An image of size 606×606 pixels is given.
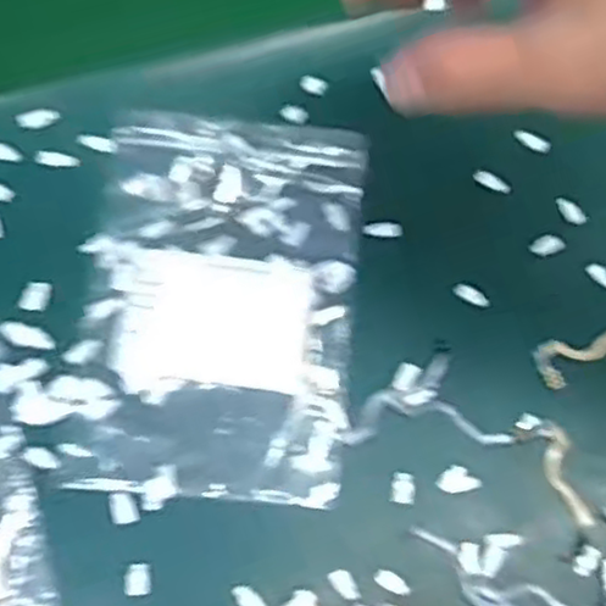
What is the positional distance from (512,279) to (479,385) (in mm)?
47

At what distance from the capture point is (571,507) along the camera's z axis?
31.1 cm

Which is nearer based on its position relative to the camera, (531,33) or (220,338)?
(531,33)

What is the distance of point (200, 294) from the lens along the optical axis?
33.9cm

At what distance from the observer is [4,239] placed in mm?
354

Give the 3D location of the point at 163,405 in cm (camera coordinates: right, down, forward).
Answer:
(-5.1, 3.8, 32.9)

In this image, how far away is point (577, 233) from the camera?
354 mm

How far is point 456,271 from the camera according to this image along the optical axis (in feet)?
1.140

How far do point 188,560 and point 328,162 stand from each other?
0.535 ft

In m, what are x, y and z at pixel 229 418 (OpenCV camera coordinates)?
(-0.027, 0.043, 0.326)

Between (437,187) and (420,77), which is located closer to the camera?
(420,77)

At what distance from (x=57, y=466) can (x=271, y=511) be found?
0.078 m

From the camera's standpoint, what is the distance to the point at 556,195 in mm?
359

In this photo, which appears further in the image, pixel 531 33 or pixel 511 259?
pixel 511 259

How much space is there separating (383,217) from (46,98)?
147 millimetres

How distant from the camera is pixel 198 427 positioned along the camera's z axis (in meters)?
0.325

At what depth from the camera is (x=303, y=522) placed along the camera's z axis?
31.2 cm

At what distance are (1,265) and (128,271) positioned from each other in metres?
0.049

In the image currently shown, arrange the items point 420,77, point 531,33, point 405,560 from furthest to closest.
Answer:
point 405,560 → point 420,77 → point 531,33

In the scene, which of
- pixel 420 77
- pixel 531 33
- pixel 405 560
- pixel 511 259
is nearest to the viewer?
pixel 531 33

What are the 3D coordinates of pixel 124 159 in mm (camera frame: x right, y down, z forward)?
(-70, -57, 363)

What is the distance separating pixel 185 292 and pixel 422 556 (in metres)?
0.133

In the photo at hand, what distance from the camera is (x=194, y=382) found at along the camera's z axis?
1.086ft
